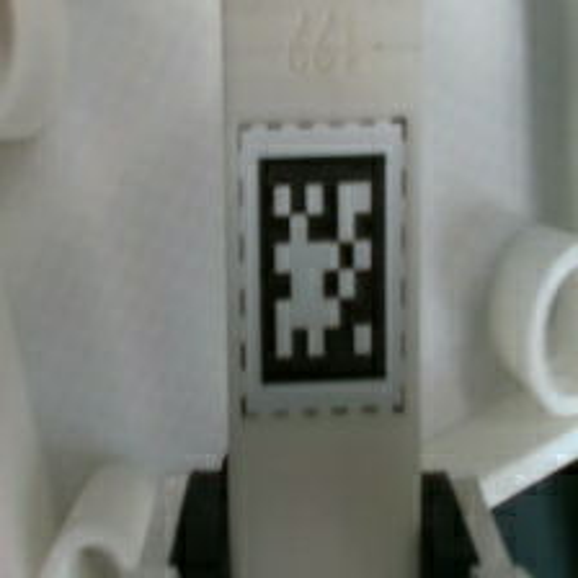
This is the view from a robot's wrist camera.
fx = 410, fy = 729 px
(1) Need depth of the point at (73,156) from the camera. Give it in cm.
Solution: 14 centimetres.
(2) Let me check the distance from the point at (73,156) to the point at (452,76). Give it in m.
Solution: 0.14 metres.
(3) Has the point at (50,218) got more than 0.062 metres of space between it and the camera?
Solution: Yes.
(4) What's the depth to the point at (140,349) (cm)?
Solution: 16 centimetres.
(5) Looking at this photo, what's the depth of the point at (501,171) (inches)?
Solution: 6 inches.
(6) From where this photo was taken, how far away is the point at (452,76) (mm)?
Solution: 152 millimetres.
